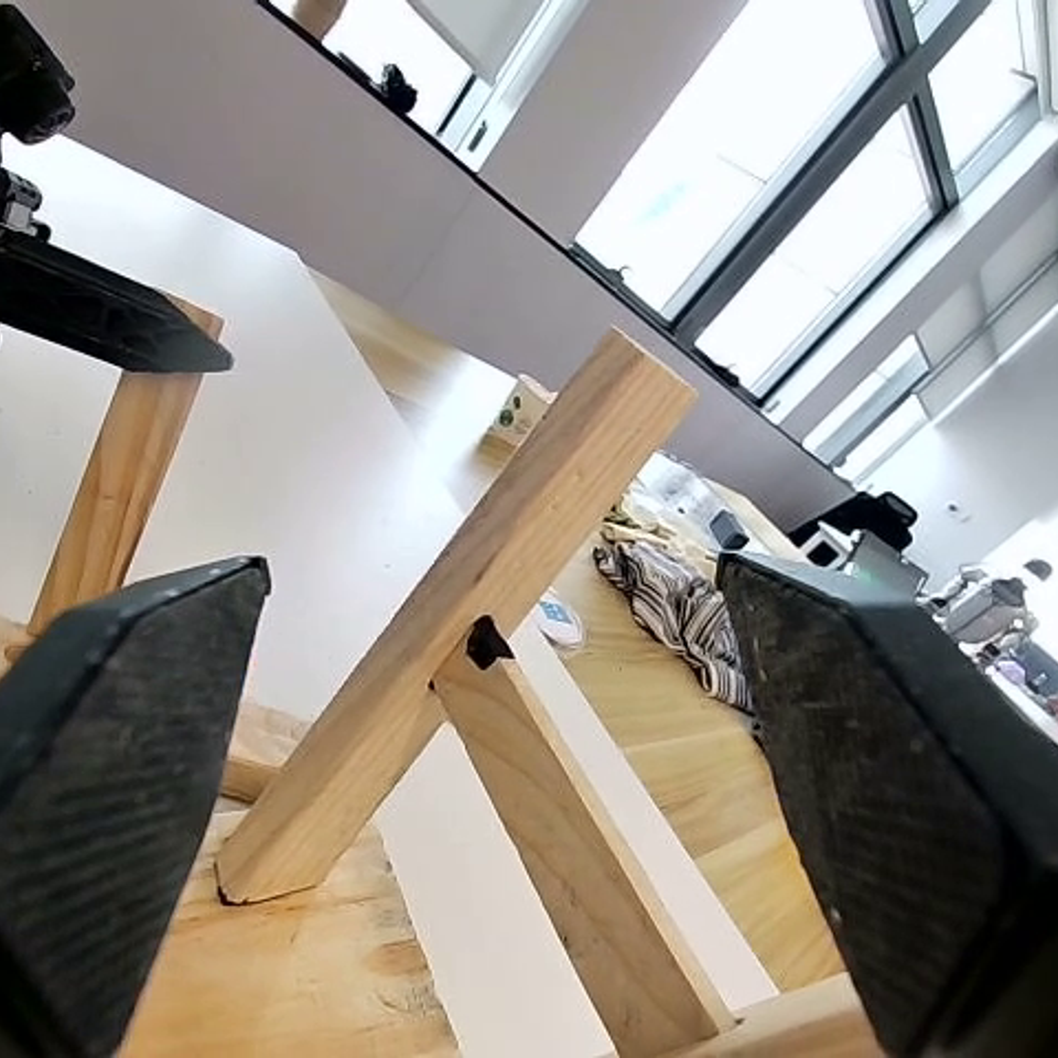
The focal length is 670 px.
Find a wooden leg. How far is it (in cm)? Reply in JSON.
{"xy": [624, 402], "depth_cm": 19.0}
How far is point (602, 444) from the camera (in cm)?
19.4
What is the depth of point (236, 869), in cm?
22.3
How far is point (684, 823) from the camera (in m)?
0.51
